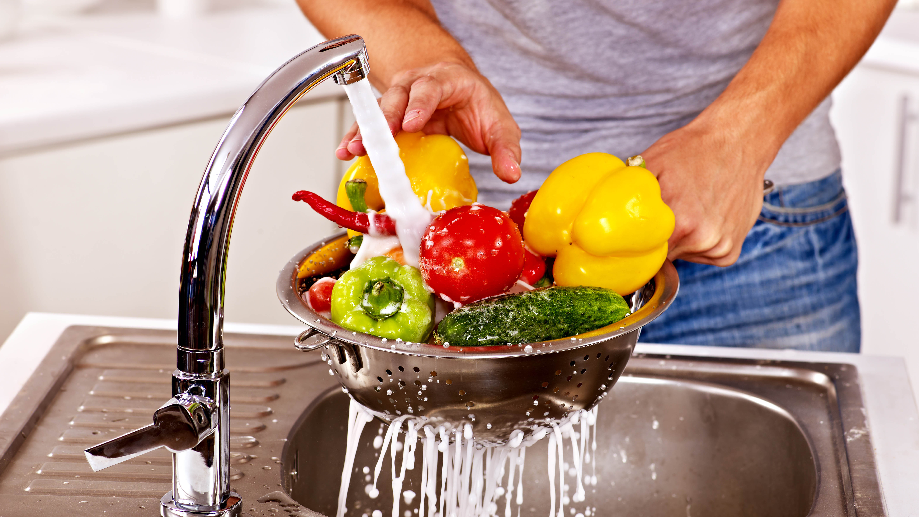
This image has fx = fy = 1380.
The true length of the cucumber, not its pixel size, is 6 in.
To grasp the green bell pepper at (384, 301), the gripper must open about 3 in.
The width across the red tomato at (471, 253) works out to 3 in.
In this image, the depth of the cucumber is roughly 39 in.
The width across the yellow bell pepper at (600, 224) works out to 4 in.
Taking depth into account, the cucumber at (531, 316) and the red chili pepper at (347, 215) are 7 in apart.
